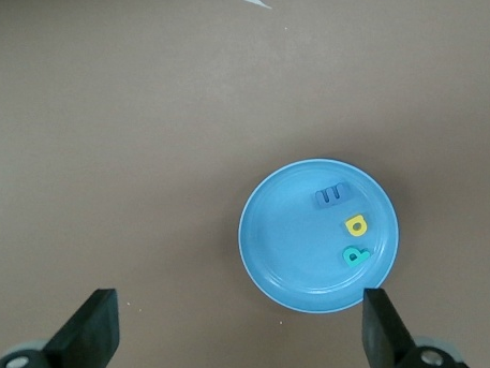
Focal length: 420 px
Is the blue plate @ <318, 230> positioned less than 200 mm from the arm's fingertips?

nope

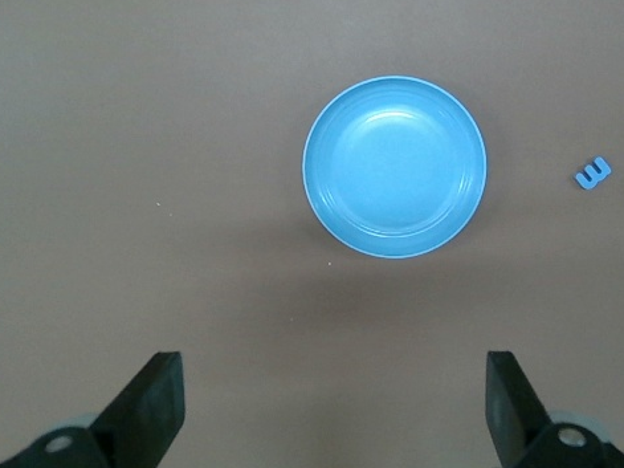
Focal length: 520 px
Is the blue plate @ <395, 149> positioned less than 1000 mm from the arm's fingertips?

yep

